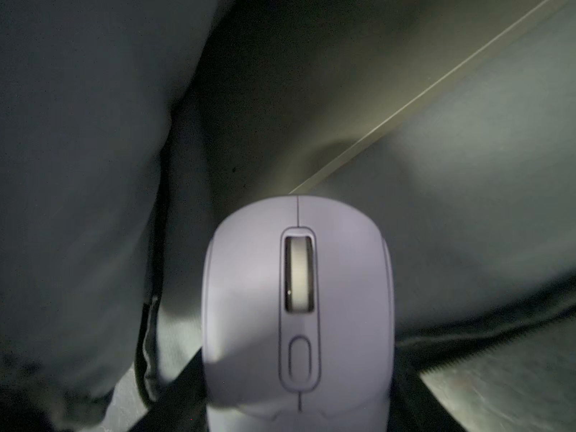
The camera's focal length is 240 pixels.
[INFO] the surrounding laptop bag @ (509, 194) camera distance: 9 centimeters.
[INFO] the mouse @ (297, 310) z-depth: 6 centimeters.
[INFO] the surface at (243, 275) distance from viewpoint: 7 centimeters.
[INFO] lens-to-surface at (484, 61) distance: 9 centimeters.
